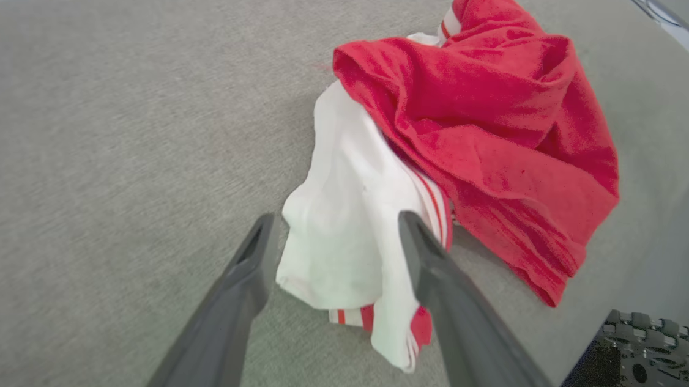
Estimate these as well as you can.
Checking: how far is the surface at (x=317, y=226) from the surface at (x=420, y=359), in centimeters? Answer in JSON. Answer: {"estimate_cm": 9.8}
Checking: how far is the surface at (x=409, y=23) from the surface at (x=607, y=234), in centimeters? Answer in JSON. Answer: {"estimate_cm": 24.6}
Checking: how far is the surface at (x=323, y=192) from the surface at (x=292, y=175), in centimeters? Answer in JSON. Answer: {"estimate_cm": 3.8}
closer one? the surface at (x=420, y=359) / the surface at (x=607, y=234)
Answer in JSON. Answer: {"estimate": "surface at (x=420, y=359)"}
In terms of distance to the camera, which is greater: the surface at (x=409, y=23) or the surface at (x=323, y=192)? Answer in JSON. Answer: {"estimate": "surface at (x=409, y=23)"}
